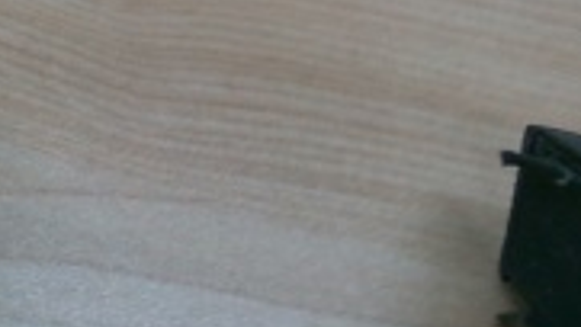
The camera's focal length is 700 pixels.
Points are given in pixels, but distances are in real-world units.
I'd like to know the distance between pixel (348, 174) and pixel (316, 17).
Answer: about 3.0 cm
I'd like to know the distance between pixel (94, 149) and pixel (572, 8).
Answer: about 8.9 cm
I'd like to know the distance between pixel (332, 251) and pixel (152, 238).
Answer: about 2.6 cm
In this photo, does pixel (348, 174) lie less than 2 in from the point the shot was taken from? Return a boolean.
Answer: false
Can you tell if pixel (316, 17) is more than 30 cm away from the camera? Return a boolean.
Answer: false
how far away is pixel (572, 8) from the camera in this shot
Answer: about 13.5 cm
